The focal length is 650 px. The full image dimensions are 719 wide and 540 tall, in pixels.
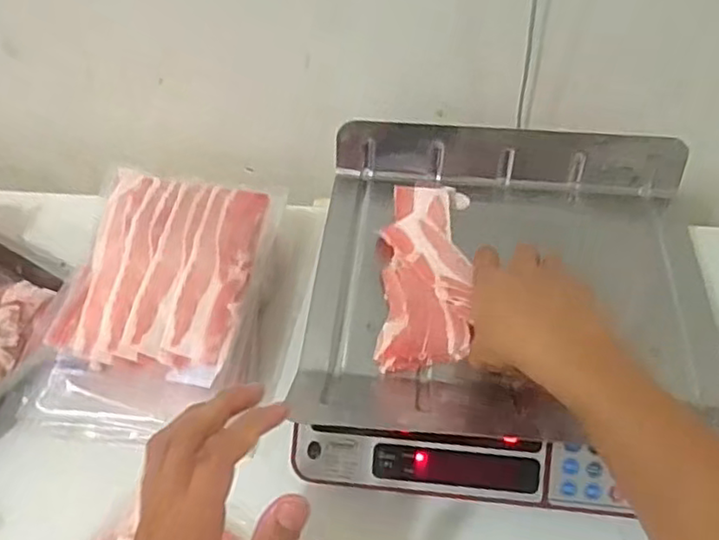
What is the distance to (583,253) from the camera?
2.001 ft

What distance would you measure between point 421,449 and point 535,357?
16.5 centimetres

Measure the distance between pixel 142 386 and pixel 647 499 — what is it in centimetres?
42.6

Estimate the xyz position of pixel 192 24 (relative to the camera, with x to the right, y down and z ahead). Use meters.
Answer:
(-0.208, -0.305, 0.821)

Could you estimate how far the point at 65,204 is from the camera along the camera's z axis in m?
0.801

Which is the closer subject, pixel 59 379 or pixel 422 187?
pixel 59 379

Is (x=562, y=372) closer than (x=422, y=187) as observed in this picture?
Yes

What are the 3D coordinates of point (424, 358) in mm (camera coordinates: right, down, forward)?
(54, 73, 536)

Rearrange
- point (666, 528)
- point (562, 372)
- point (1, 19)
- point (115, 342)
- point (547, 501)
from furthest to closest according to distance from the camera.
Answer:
point (1, 19) → point (115, 342) → point (547, 501) → point (562, 372) → point (666, 528)

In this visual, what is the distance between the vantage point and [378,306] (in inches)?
22.37

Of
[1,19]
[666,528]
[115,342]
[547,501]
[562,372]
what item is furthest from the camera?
[1,19]

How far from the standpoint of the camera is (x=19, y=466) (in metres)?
0.567

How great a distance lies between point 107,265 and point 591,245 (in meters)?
0.462

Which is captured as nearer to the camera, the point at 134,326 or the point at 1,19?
the point at 134,326

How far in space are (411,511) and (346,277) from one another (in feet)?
0.703

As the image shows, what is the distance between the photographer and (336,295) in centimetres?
58.0

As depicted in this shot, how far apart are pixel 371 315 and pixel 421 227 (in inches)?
4.50

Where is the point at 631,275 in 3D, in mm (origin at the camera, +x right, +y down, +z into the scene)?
(245, 6, 588)

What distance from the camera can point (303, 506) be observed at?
0.342 m

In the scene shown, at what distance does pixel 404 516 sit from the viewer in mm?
555

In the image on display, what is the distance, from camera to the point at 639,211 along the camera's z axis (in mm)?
659

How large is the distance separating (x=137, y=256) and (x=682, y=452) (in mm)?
487

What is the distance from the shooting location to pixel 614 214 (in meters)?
0.657
